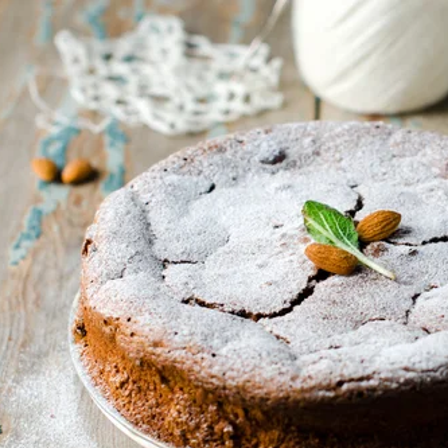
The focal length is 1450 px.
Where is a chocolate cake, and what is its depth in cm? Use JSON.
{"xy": [316, 332], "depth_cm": 60.7}
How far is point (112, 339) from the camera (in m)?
0.61
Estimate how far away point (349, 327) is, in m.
0.61
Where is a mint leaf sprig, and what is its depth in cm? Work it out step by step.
Pixel: (337, 232)
Opposite edges: (304, 205), (393, 279)
Size in pixels = sqrt((393 - 304)^2 + (279 - 205)^2) = 116 px
Real size: about 5.2 cm
Distance = focal length * real size / size in pixels = 1450 * 5.2 / 116 = 65.0 cm
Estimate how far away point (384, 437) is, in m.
0.59
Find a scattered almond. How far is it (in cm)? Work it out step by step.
Pixel: (331, 258)
Opposite edges: (304, 249), (354, 267)
Size in pixels = sqrt((354 - 304)^2 + (267 - 249)^2) = 53 px
Real size: about 2.3 cm
Distance = focal length * real size / size in pixels = 1450 * 2.3 / 53 = 62.9 cm
